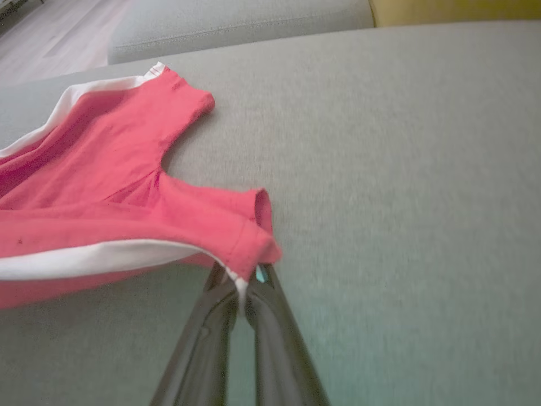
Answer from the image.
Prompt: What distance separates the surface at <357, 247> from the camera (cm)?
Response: The depth is 19.1 centimeters.

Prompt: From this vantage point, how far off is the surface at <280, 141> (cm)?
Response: Its depth is about 25.1 centimeters.

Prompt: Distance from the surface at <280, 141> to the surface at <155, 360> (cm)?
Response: 19.6 centimeters or so.

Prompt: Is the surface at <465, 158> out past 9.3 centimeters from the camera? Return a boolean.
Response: True

